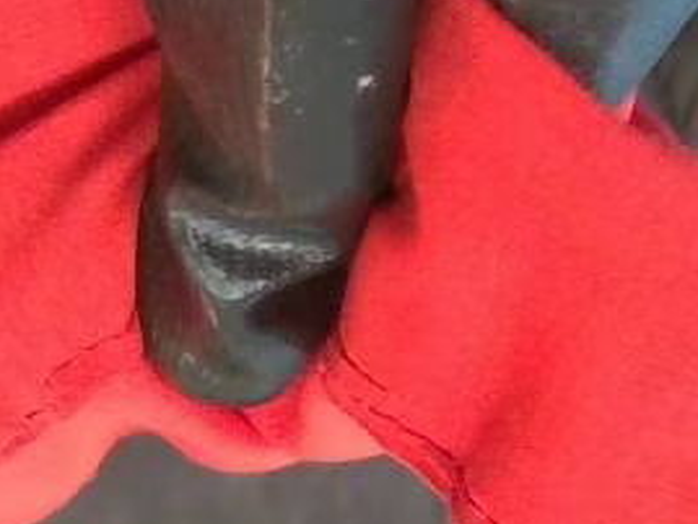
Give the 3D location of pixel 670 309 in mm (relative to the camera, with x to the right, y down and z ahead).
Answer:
(21, 3, 67)

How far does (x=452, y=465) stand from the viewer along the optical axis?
0.080 metres

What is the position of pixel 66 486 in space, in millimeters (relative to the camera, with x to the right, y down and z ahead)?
(-30, 24, 108)

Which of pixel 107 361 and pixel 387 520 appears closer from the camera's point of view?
pixel 107 361

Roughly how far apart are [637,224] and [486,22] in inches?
0.63

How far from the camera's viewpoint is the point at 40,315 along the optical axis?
0.300 feet

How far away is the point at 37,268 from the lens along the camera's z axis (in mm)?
90

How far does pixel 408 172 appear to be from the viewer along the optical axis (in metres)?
0.069

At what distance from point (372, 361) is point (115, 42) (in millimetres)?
36

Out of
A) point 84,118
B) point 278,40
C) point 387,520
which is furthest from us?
point 387,520

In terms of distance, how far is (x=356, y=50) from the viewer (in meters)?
0.058

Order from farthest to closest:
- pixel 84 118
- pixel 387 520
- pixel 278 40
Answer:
pixel 387 520, pixel 84 118, pixel 278 40

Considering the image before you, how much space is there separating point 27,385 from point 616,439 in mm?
54

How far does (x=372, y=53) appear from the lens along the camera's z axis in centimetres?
5.9

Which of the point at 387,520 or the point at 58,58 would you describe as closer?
the point at 58,58

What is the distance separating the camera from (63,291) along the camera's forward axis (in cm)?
9.1

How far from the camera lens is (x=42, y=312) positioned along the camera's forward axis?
0.091 m

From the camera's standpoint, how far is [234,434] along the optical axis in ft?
0.314

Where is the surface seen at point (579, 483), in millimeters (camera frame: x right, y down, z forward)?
(16, 16, 73)

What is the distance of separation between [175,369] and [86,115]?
23mm

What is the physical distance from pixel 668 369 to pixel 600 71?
0.020m
